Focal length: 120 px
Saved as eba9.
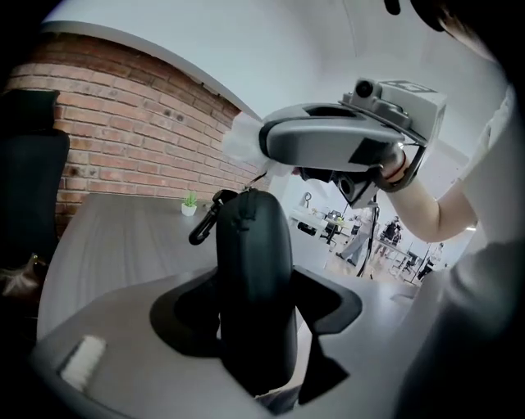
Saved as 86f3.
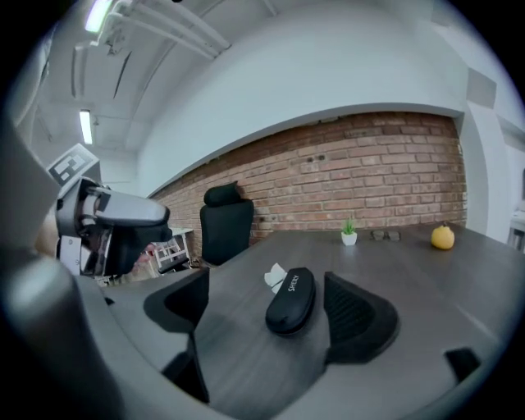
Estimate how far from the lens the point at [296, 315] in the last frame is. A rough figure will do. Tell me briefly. Looks like 15 cm.
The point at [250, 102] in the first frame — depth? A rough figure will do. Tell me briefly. Roughly 63 cm from the viewpoint.
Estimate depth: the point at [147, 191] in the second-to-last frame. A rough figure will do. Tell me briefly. The depth is 52 cm.
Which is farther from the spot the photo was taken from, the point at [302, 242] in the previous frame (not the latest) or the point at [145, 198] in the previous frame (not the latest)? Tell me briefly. It would be the point at [302, 242] in the previous frame (not the latest).
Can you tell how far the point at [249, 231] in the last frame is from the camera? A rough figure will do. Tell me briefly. The depth is 82 cm.
